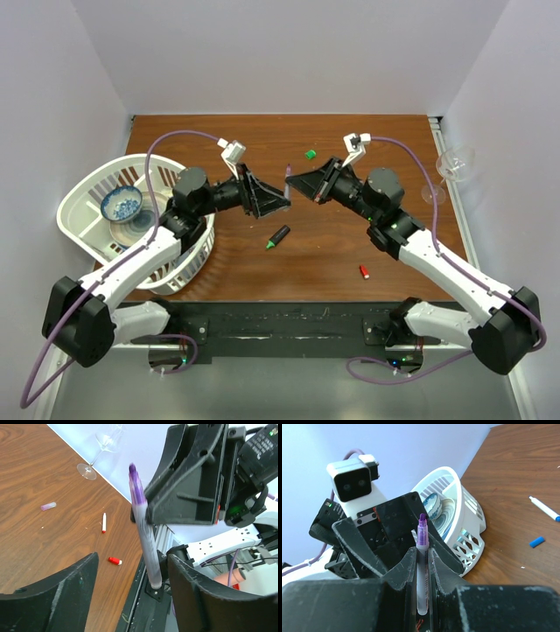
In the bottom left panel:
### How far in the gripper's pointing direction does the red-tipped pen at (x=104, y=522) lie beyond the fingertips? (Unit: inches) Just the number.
12.1

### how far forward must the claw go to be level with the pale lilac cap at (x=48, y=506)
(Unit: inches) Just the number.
10.3

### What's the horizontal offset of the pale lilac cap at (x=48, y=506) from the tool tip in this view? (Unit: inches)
left 9.3

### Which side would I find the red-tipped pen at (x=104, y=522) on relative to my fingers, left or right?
left

